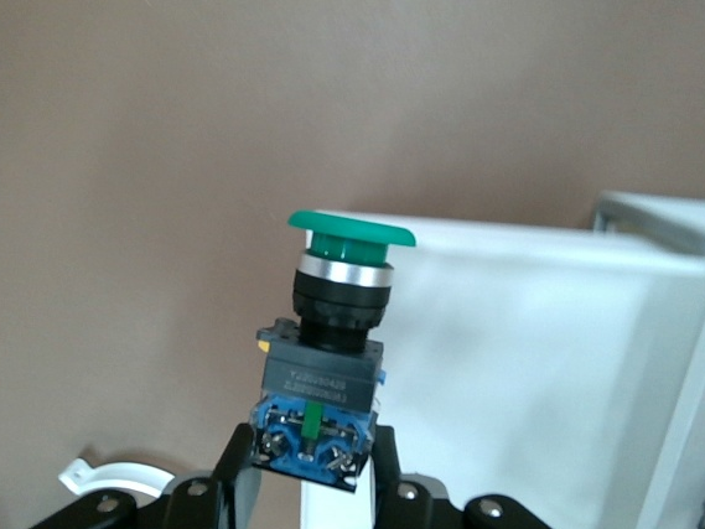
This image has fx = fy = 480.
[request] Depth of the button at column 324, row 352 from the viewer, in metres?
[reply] The button at column 324, row 352 is at a depth of 0.136 metres.
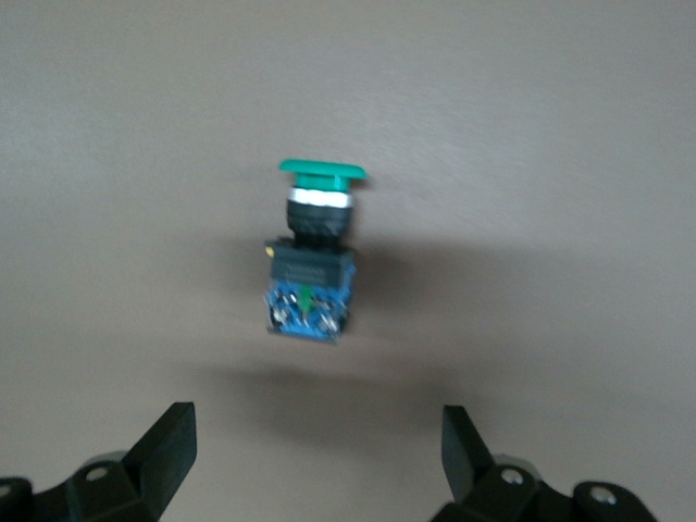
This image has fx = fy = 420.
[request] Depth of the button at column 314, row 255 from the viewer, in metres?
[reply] The button at column 314, row 255 is at a depth of 0.181 metres.
